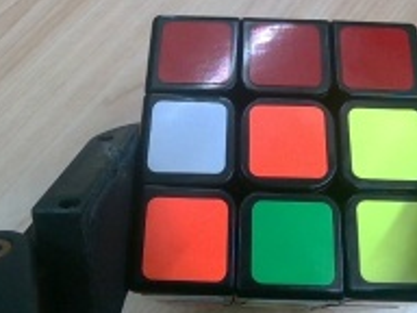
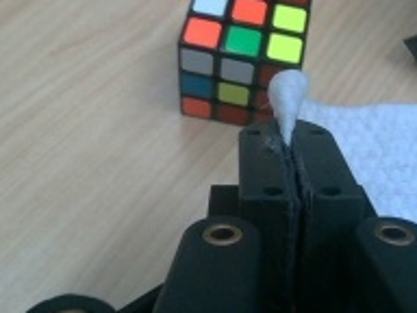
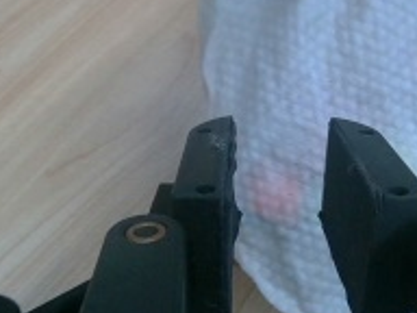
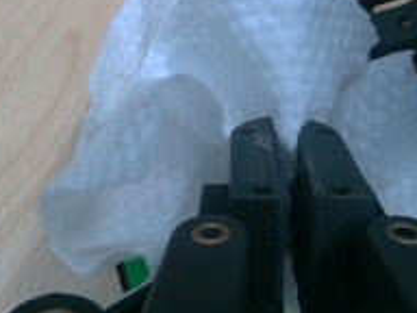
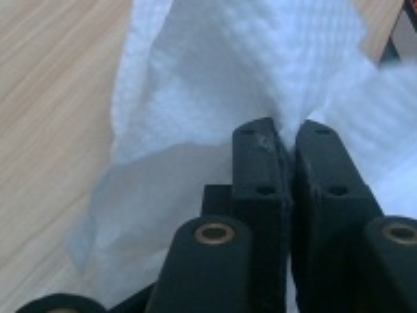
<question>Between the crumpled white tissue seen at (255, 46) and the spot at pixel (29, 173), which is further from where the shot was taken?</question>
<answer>spot at pixel (29, 173)</answer>
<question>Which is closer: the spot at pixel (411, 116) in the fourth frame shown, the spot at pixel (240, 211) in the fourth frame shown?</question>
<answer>spot at pixel (240, 211) in the fourth frame shown</answer>
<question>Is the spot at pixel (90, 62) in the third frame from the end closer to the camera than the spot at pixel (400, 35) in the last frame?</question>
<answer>nope</answer>
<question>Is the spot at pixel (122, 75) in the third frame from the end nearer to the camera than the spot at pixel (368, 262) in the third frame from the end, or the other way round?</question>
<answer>spot at pixel (368, 262) in the third frame from the end</answer>
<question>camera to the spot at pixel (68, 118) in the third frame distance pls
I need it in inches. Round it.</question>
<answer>9</answer>
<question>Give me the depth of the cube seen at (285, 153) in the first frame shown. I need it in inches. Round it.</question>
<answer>4</answer>
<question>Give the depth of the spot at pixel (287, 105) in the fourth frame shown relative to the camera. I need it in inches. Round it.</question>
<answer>4</answer>
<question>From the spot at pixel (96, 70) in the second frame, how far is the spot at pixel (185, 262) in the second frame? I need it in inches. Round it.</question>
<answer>9</answer>
